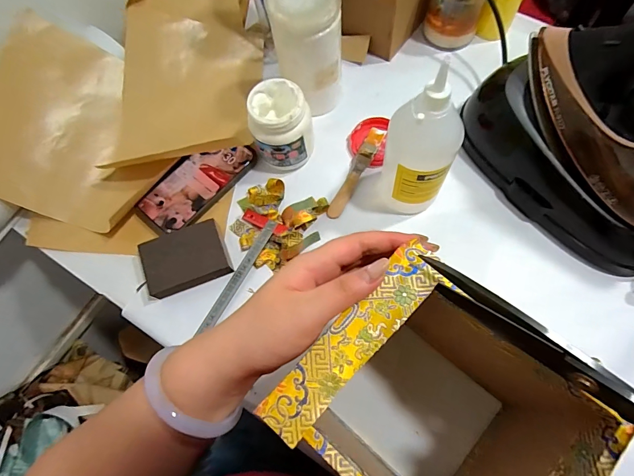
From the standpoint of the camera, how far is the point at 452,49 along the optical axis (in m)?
0.556

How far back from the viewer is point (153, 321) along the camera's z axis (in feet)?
1.462

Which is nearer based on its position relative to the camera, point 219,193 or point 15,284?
point 219,193

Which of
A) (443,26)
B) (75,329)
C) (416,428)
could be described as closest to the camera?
(416,428)

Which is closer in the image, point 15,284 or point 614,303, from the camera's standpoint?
point 614,303

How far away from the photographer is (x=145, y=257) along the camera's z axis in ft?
1.463

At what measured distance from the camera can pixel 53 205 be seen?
48.2cm

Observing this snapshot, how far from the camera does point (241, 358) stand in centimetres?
23.9

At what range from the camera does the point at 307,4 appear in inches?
15.88

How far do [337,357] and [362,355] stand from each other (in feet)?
0.056

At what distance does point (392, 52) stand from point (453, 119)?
275mm

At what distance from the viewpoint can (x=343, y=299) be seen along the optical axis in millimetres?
233

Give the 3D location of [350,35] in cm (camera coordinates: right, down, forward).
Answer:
(5.1, -29.4, 54.3)

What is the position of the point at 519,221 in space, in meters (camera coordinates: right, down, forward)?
(0.254, -0.019, 0.438)

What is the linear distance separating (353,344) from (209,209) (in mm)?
312

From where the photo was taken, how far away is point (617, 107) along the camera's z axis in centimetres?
35.1

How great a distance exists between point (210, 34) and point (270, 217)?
0.298 meters

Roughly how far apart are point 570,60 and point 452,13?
21.7 cm

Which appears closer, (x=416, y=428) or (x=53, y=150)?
(x=416, y=428)

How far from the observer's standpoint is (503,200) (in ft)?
1.494

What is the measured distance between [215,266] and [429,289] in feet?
0.902

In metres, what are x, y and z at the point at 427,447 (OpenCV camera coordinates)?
(0.117, 0.222, 0.358)

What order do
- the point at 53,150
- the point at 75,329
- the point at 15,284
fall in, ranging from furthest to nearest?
the point at 75,329, the point at 15,284, the point at 53,150
